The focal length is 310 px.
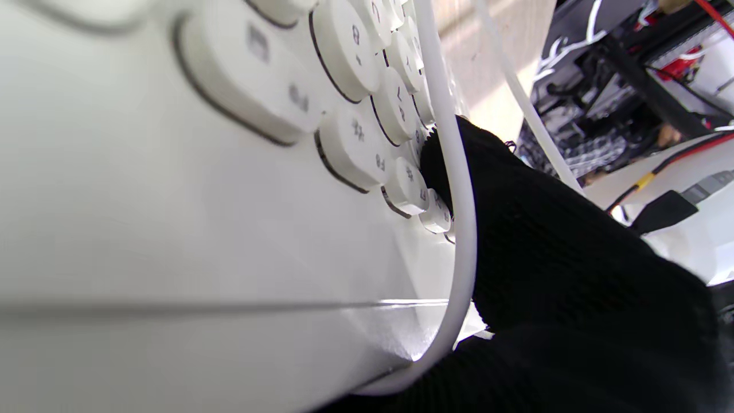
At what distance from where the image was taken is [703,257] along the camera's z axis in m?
0.22

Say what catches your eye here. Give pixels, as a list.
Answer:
- white cable [458,229]

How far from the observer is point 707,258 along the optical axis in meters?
0.22

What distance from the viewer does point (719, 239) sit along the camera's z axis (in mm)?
213

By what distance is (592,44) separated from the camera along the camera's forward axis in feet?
2.16

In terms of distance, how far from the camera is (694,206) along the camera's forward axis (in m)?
0.21

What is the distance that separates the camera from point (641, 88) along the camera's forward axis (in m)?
0.66
